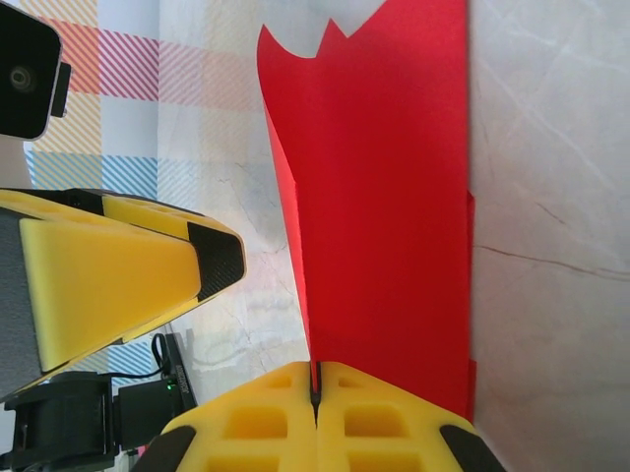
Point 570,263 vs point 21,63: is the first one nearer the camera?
Yes
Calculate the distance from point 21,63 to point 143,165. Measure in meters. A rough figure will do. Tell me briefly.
Approximately 0.51 metres.
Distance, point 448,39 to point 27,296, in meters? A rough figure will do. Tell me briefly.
~0.12 metres
